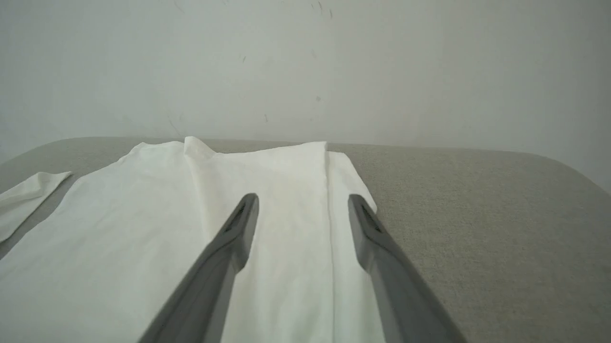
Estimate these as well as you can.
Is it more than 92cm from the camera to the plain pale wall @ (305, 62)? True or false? false
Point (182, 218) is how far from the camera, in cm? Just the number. 24.9
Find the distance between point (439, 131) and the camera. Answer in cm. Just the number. 49.0
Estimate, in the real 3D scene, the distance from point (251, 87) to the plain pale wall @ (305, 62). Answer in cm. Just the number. 13.2
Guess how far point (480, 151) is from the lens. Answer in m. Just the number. 0.389
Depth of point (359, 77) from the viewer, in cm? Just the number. 45.8
